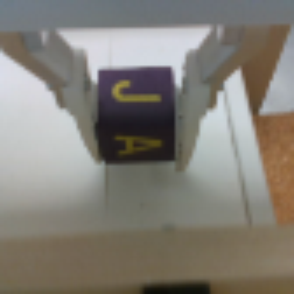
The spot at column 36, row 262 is 6.7 cm above the table.
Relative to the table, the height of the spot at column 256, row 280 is 6.1 cm.
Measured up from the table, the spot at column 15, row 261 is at 6.7 cm.
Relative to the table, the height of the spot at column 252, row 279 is 6.3 cm.
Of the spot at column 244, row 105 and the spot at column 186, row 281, the spot at column 186, row 281 is higher.
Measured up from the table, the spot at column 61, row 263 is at 6.7 cm.
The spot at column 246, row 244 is 6.6 cm above the table.
